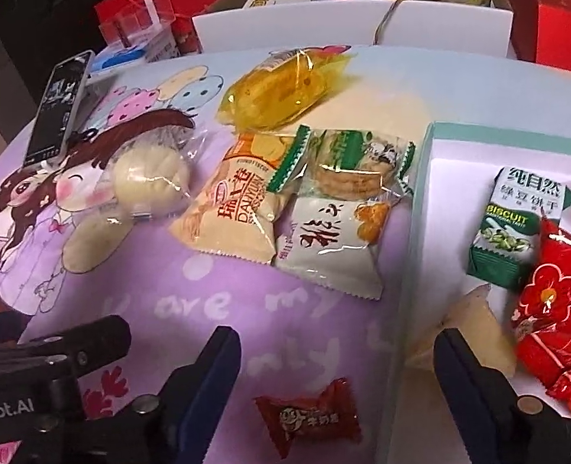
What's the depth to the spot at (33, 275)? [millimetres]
250 millimetres

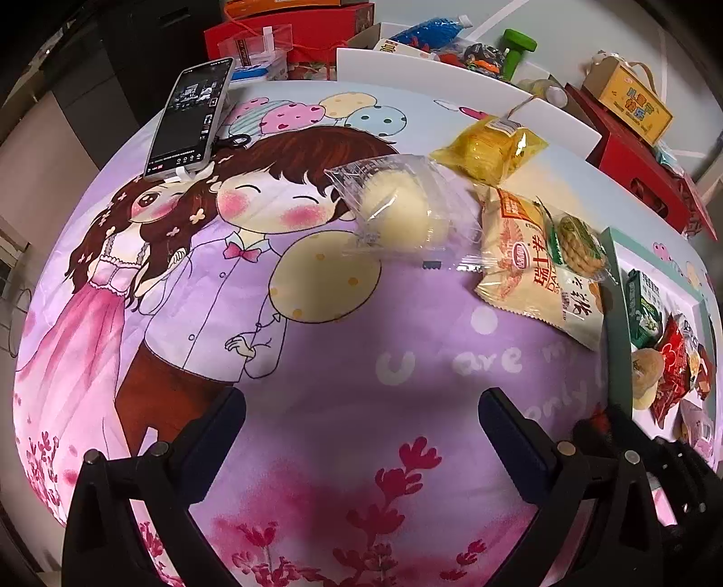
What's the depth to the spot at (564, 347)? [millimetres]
154 millimetres

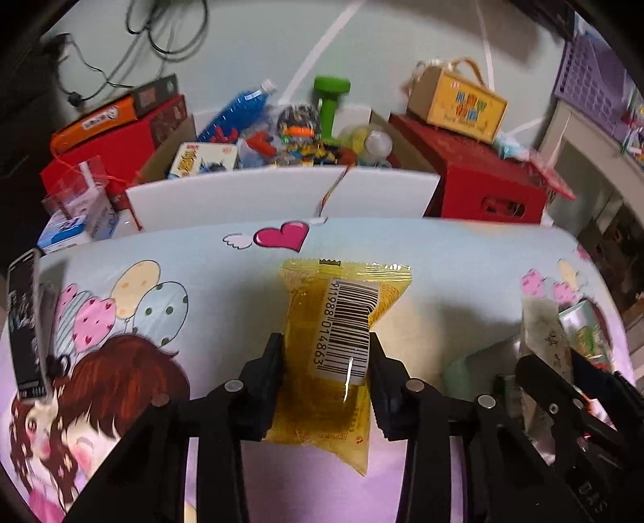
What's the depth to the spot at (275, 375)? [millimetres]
88 millimetres

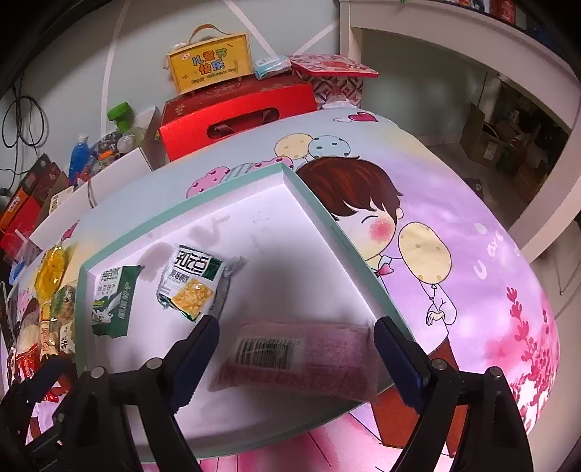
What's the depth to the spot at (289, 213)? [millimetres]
227 millimetres

